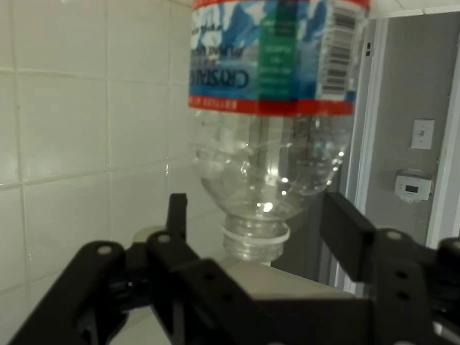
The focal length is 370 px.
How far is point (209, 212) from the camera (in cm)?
66.5
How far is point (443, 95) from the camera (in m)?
1.242
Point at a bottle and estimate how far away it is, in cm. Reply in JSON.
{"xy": [277, 31], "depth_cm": 11.1}
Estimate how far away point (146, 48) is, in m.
0.484
